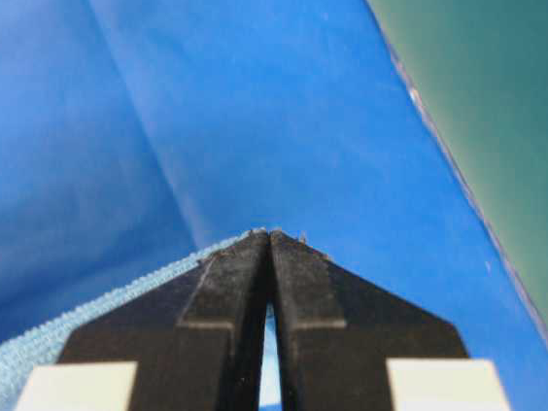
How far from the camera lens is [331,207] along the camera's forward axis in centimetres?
33.8

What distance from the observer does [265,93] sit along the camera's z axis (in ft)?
1.142

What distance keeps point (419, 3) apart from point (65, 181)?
221mm

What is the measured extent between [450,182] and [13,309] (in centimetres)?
23.4

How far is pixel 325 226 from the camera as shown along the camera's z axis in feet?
1.099

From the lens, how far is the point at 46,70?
0.347 m

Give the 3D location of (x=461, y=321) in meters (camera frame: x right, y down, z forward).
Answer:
(0.093, 0.058, 0.313)

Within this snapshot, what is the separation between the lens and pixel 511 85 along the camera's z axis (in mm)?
355

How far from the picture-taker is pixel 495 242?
0.328 meters

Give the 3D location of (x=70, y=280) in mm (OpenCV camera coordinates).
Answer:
(-103, 38, 319)

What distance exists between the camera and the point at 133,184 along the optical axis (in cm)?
33.9

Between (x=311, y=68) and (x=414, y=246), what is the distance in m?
0.112

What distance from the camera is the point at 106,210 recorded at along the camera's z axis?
0.333 m

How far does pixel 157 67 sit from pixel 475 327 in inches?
8.54

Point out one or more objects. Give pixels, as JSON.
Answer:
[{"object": "towel", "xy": [29, 356]}]
